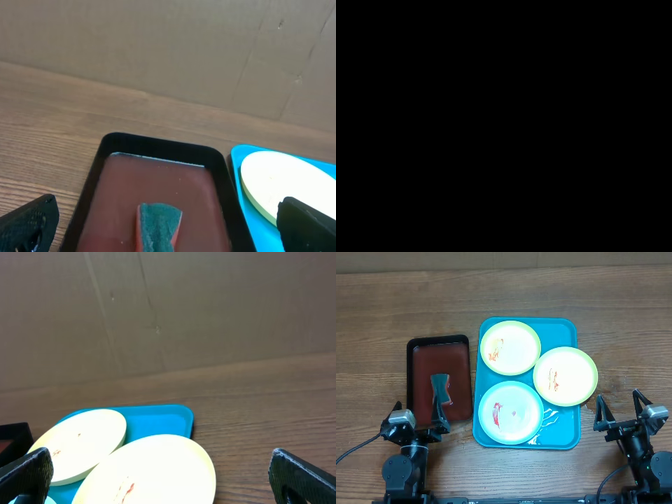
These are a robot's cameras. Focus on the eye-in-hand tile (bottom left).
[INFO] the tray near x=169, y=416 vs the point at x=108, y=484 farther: tray near x=169, y=416
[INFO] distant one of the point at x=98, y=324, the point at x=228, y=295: point at x=98, y=324
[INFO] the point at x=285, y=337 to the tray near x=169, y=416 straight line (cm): 35.3
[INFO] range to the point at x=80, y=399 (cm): 62.1
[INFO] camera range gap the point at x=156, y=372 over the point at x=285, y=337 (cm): 10.7
